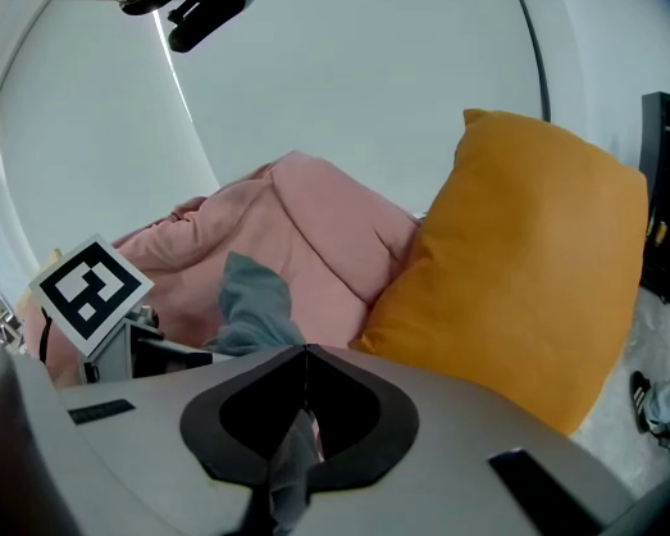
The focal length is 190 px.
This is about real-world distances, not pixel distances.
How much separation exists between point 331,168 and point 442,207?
0.793ft

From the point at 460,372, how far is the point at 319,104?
73.8 cm

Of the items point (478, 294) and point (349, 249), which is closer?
point (478, 294)

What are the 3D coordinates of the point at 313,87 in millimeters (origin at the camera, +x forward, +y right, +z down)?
(462, -55, -567)

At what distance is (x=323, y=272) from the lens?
400 mm

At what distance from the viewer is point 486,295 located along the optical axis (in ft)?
0.665

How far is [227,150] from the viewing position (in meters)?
0.527

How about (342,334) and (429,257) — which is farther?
(342,334)

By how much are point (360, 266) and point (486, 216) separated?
0.761ft

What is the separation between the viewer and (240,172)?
0.579 metres

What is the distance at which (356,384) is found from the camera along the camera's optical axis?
0.242 ft

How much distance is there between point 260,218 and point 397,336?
302mm

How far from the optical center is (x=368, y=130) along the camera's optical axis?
0.570m

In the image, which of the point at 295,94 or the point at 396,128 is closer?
the point at 295,94

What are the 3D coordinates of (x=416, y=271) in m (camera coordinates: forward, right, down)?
(0.283, 0.122, 0.006)

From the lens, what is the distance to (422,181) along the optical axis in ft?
2.333

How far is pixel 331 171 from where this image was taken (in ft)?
1.269

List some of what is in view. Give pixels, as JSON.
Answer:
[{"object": "cloth", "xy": [258, 304]}, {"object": "cushion", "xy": [533, 264]}]
